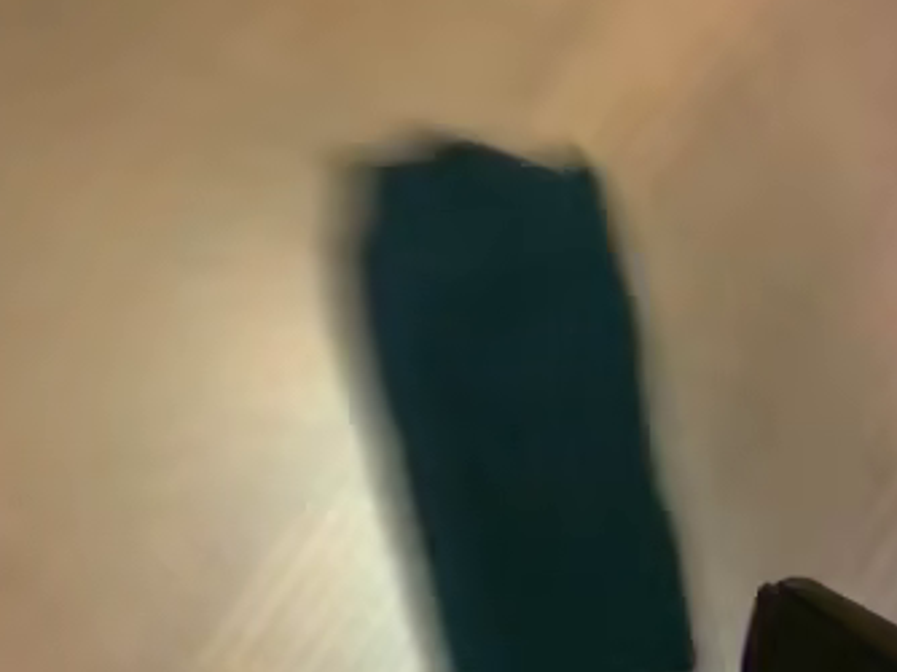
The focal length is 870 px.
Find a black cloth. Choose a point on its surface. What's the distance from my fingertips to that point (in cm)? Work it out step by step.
Where the fingertips would meet: at (339, 623), depth ~ 9.5 cm
Black cloth: at (495, 302), depth ~ 34.5 cm
Ahead = object depth - fingertip depth = 34.5 - 9.5 = 25.0 cm
Right of the fingertips ~ 6.1 cm
Down from the fingertips ~ -3.5 cm
Straight-line distance = sqrt(ahead**2 + right**2 + down**2) = sqrt(25.0**2 + 6.1**2 + (-3.5)**2) = 26.0 cm
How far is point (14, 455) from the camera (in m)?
0.377
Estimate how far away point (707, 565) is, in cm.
31.6
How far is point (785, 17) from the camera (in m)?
0.339
